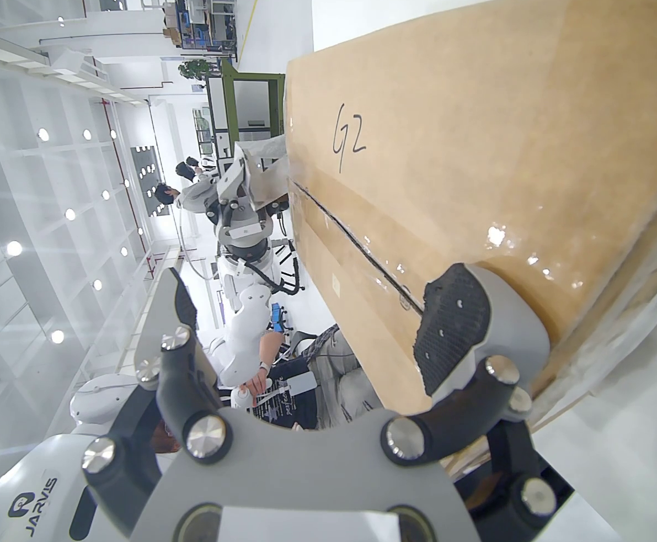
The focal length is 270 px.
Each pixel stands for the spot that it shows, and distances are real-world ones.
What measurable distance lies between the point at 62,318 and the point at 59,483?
5.600 metres

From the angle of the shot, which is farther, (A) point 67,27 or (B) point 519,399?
(A) point 67,27

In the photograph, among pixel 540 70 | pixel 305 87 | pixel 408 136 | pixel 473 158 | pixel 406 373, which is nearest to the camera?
pixel 540 70

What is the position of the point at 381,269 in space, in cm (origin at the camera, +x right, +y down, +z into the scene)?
(3.4, -0.1, 17.1)

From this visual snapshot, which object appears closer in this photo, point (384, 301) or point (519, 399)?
point (519, 399)

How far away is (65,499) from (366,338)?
0.441m

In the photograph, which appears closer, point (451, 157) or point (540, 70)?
point (540, 70)

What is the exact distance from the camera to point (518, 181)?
7.7 cm

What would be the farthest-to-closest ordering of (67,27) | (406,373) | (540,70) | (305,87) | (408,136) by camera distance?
1. (67,27)
2. (305,87)
3. (406,373)
4. (408,136)
5. (540,70)

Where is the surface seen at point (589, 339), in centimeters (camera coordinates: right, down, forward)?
(7.7, 2.0, 7.4)

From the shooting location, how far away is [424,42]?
3.88 inches

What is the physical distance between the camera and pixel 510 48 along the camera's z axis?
2.72 inches

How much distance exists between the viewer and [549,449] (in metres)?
0.255

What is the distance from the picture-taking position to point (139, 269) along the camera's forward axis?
6267mm

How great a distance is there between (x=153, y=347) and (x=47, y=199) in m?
6.201

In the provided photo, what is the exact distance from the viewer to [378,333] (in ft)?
0.639

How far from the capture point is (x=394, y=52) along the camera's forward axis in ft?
0.384

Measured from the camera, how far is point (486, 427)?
0.063 m

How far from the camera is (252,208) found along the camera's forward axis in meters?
0.317

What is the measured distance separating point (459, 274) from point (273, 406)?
105.8 cm

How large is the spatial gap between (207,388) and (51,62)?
260.34 inches

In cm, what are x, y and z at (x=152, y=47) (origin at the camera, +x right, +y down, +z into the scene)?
(-307.8, -388.7, 404.2)

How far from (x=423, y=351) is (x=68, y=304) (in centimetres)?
604.9
